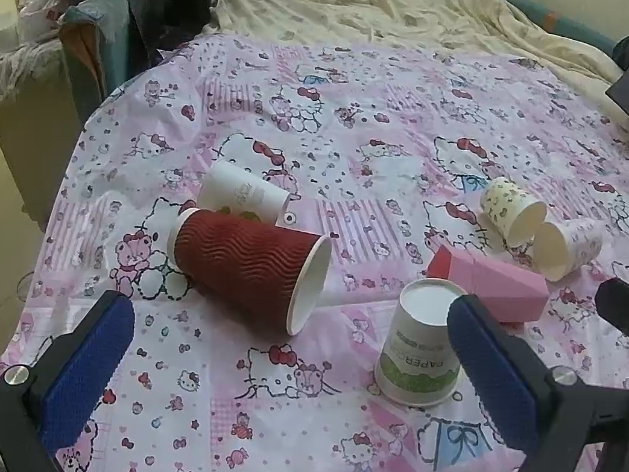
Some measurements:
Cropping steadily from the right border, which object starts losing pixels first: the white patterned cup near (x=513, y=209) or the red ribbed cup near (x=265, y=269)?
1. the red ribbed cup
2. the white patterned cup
2

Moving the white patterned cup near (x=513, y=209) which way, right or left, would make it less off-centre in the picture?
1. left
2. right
1

